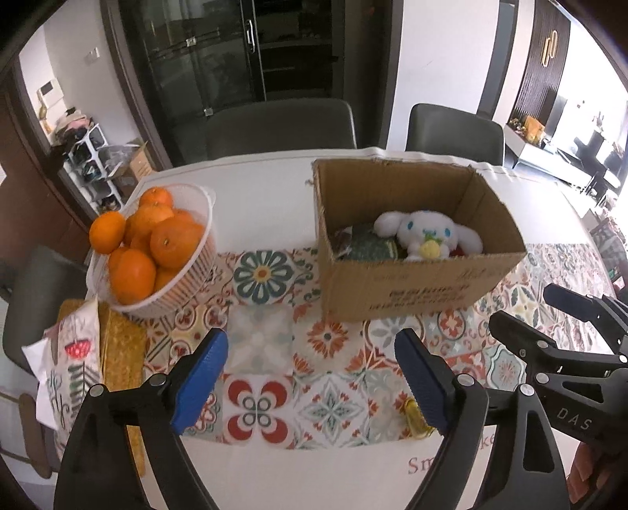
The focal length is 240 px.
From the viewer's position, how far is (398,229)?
0.301 m

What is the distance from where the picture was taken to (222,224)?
0.417 m

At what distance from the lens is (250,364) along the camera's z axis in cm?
29.0

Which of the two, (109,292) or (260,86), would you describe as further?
(260,86)

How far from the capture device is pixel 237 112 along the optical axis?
0.477m

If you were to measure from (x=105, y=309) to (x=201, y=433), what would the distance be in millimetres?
208

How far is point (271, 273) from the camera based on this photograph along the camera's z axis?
0.360m

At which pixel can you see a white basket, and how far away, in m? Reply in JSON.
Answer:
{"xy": [184, 283], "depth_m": 0.299}

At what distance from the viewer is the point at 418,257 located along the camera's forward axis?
0.273 m

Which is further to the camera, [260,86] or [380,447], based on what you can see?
[260,86]

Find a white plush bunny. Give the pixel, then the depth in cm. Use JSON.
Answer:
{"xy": [425, 233], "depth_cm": 27.2}

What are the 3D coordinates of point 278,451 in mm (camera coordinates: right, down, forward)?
(-40, 225, 229)

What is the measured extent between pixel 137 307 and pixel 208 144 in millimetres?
449

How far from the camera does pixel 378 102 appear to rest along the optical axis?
117.1 centimetres

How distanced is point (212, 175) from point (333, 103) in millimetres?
331

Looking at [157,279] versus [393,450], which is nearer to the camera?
[393,450]

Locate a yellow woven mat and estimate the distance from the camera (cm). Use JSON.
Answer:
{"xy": [121, 353], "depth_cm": 24.0}

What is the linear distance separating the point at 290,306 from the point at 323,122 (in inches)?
17.02

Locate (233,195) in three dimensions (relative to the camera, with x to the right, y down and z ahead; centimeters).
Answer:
(-15.9, -14.5, 45.9)

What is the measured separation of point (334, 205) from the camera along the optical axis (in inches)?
12.57

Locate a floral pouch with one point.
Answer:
(74, 365)

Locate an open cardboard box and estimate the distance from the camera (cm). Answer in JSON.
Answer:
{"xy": [412, 283], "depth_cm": 21.7}
